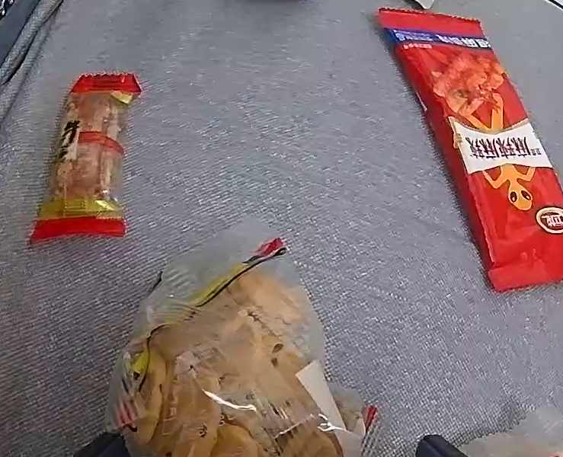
which nearer point (551, 190) vs point (162, 420) ... point (162, 420)
farther one between point (260, 292) and point (116, 263) ... point (116, 263)
depth of point (519, 248) ... 22.0 cm
